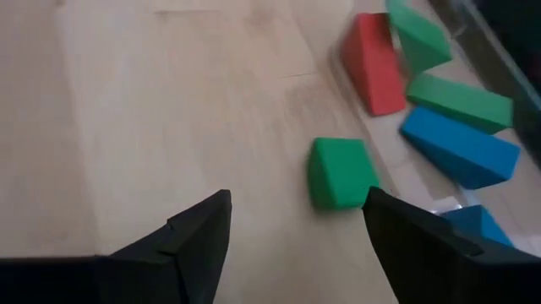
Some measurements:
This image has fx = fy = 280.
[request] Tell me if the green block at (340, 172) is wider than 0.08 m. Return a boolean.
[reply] False
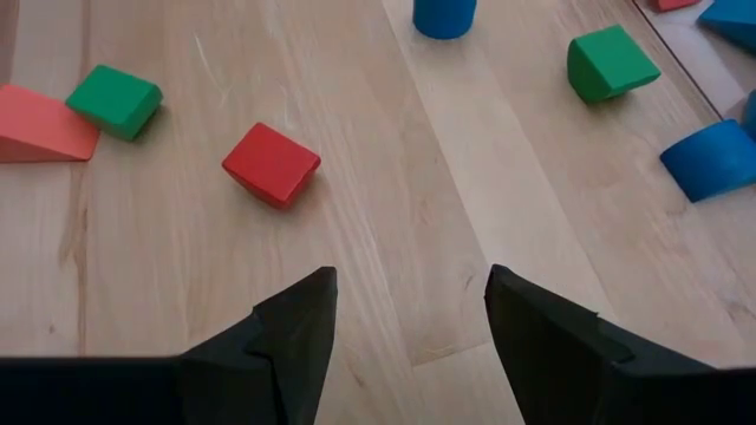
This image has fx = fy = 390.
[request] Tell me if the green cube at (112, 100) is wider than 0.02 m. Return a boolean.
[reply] True
